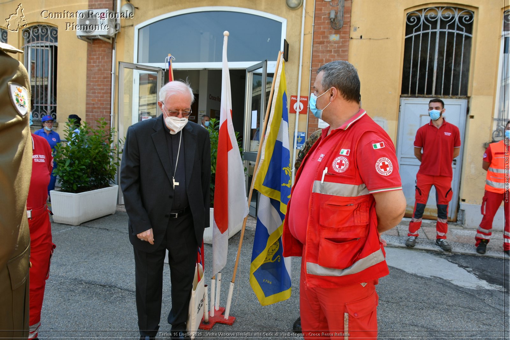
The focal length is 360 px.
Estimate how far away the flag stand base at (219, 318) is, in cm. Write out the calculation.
Endpoints: (198, 326), (235, 318)
Actual span ≈ 34.3 cm
Span in pixels = √((235 - 198)² + (326 - 318)²) = 38 px
Distance = focal length · actual span / span in pixels = 360 · 34.3 / 38 = 324.9 cm
